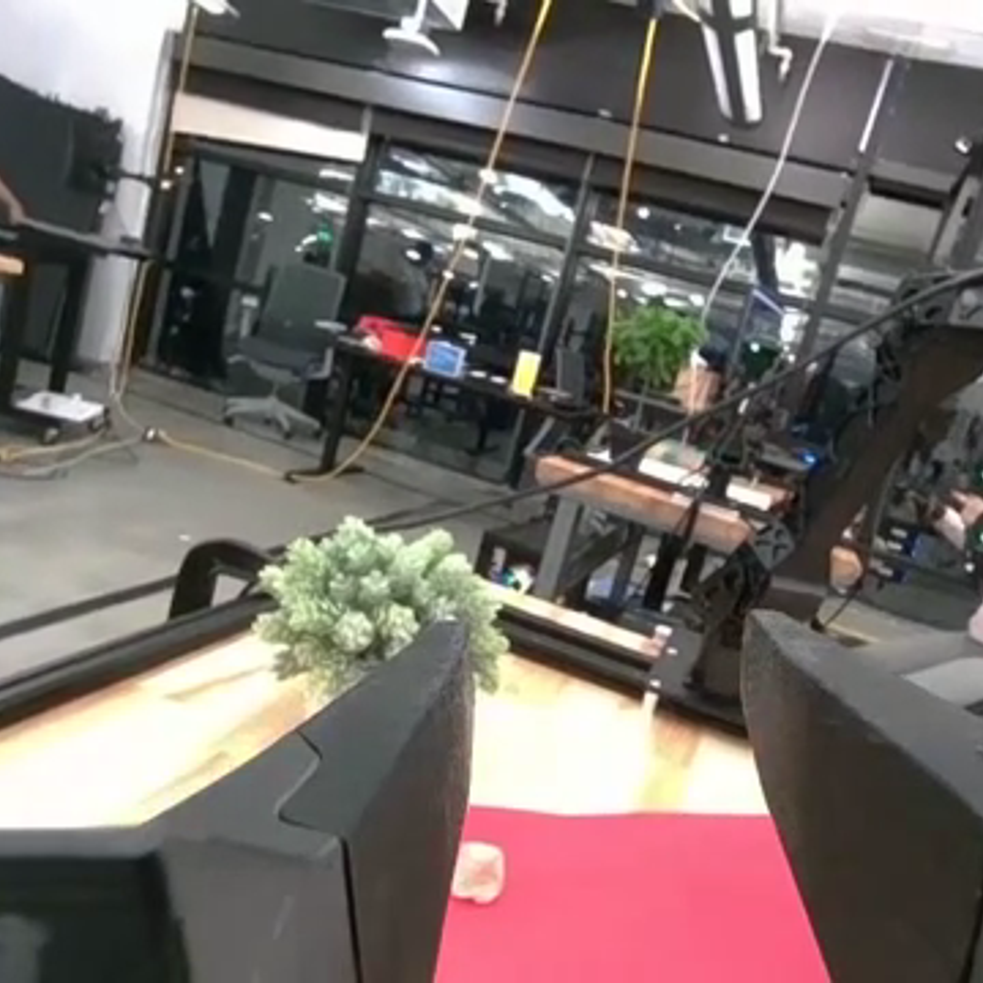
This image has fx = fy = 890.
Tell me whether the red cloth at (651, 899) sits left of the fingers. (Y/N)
N
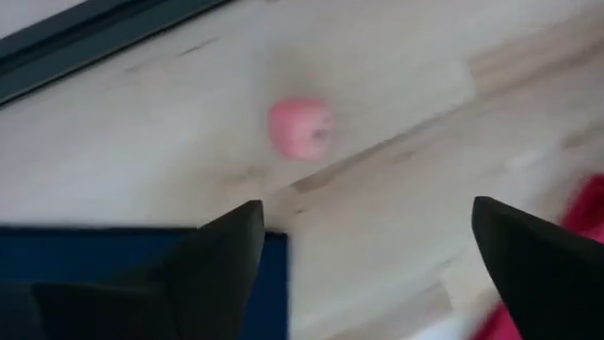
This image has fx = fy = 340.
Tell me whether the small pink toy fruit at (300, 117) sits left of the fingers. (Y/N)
Y
